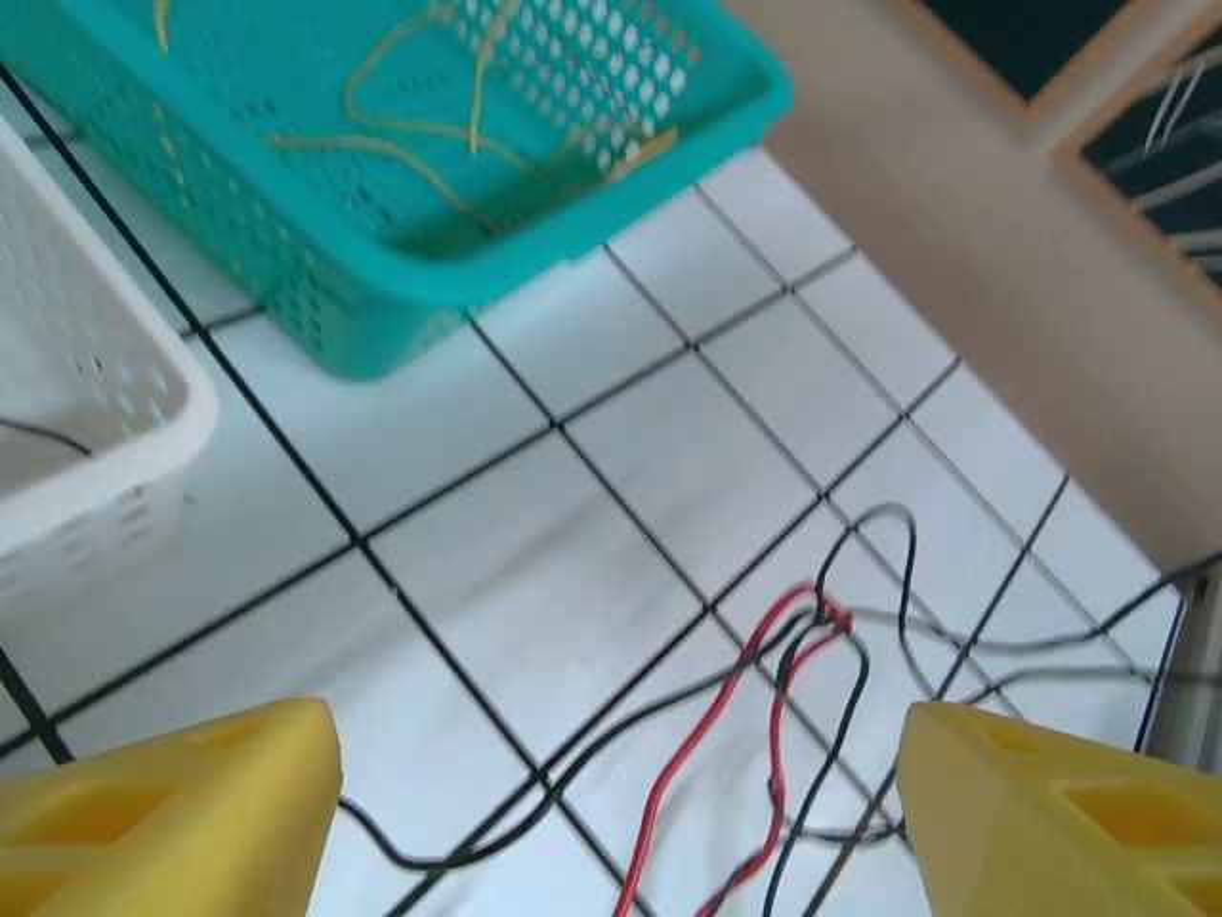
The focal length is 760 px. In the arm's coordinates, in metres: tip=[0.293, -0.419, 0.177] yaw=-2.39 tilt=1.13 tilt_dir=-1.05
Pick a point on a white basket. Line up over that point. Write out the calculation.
White basket: at (96, 371)
Going straight down, the gripper lands at: (366, 877)
Error right in the picture ≈ -0.106 m
Error up in the picture ≈ 0.118 m
Picture right, in the arm's axes = (cos(yaw), sin(yaw)) = (cos(-2.39), sin(-2.39)) = (-0.731, -0.683)
Picture up, in the arm's axes = (-sin(yaw), cos(yaw)) = (0.683, -0.731)
Move = error right · picture right + error up · picture up = -0.106 · (-0.731, -0.683) + 0.118 · (0.683, -0.731) = (0.158, -0.014) m
Target = tip + move = (0.293, -0.419) + (0.158, -0.014) = (0.451, -0.433) m
Length of the move = √(0.158² + (-0.014)²) = 0.159 m
Lined up before moving (within 0.02 m)? 0.159 ≥ 0.02, so no
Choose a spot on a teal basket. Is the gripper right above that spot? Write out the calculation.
Teal basket: at (379, 256)
Going straight down, the gripper lands at: (366, 877)
Error right in the picture ≈ -0.041 m
Error up in the picture ≈ 0.126 m
Picture right, in the arm's axes = (cos(yaw), sin(yaw)) = (cos(-2.39), sin(-2.39)) = (-0.731, -0.683)
Picture up, in the arm's axes = (-sin(yaw), cos(yaw)) = (0.683, -0.731)
Move = error right · picture right + error up · picture up = -0.041 · (-0.731, -0.683) + 0.126 · (0.683, -0.731) = (0.116, -0.064) m
Target = tip + move = (0.293, -0.419) + (0.116, -0.064) = (0.409, -0.483) m
Length of the move = √(0.116² + (-0.064)²) = 0.132 m
Lined up (within 0.02 m)? 0.132 ≥ 0.02, so no
